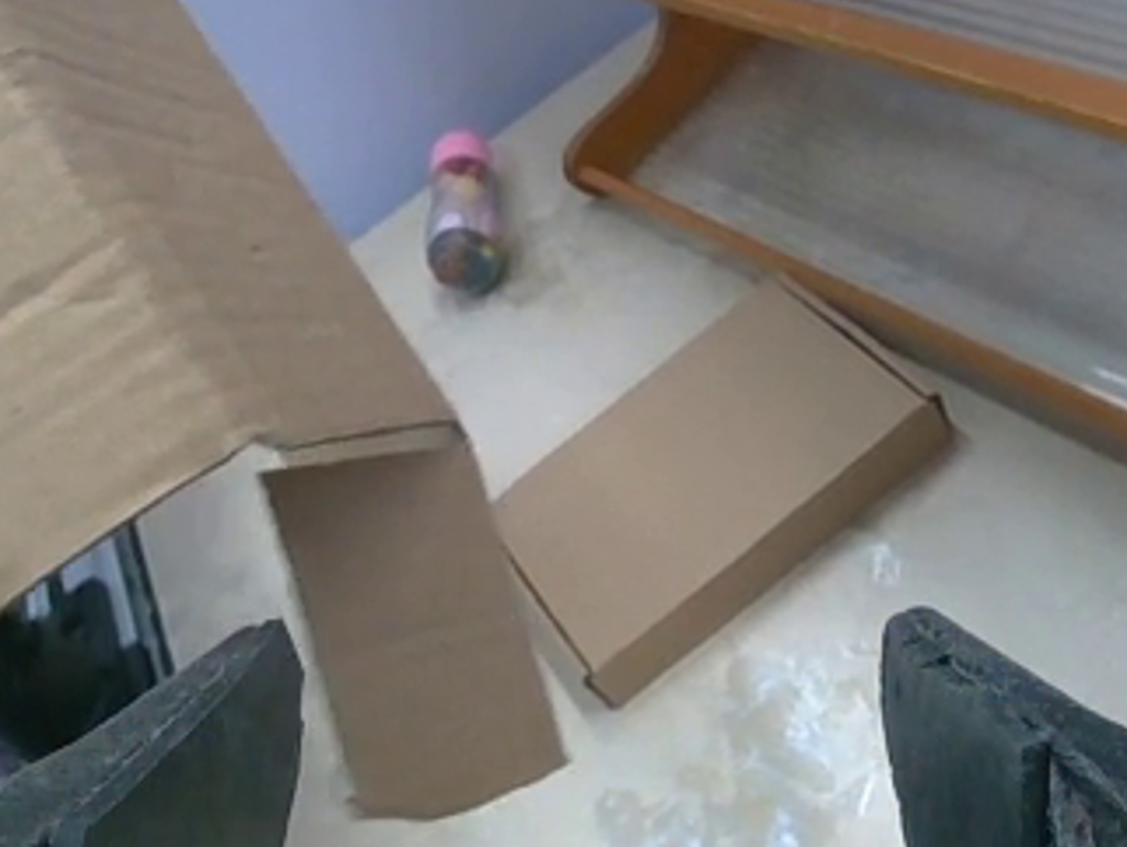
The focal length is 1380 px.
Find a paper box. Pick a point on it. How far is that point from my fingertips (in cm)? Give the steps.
Where the fingertips would meet: at (579, 616), depth: about 15.0 cm
Paper box: at (782, 425), depth: about 64.4 cm
Ahead = object depth - fingertip depth = 64.4 - 15.0 = 49.4 cm
Right of the fingertips: about 9.1 cm
Down from the fingertips: about -3.7 cm
Distance = sqrt(ahead^2 + right^2 + down^2) = sqrt(49.4^2 + 9.1^2 + (-3.7)^2) = 50.4 cm
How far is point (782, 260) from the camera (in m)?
0.728
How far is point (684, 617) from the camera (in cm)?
61.9
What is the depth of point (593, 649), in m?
0.620
